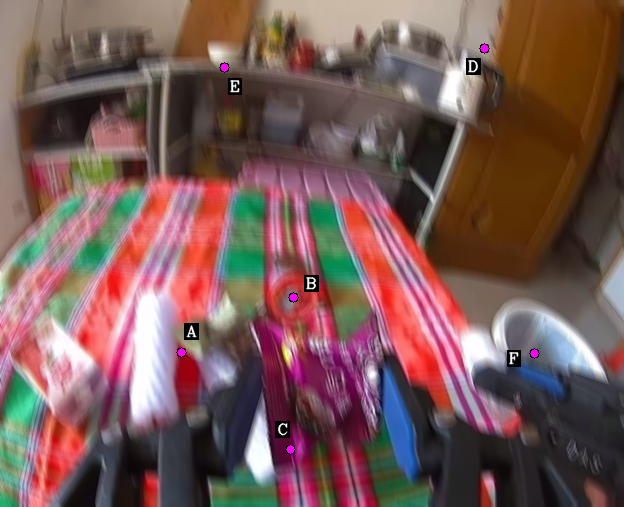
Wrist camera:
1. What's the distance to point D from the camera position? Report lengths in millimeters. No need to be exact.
1027 mm
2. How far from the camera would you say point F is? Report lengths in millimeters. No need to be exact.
377 mm
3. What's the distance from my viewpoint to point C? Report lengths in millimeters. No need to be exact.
90 mm
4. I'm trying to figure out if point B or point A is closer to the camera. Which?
point A
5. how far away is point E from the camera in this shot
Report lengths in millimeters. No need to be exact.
748 mm
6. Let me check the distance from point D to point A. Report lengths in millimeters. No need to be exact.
1664 mm
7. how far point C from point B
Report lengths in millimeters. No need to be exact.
168 mm
